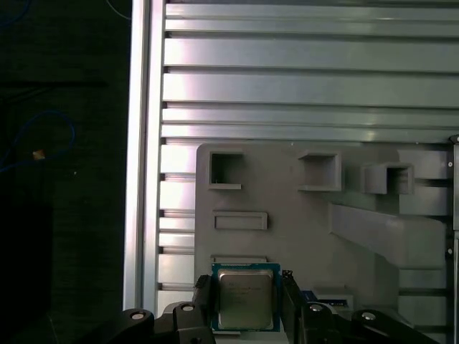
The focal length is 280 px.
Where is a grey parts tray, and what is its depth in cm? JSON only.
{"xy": [313, 209], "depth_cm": 30.1}
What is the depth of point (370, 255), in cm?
30.0
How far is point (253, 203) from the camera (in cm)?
30.2
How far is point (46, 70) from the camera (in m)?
1.194
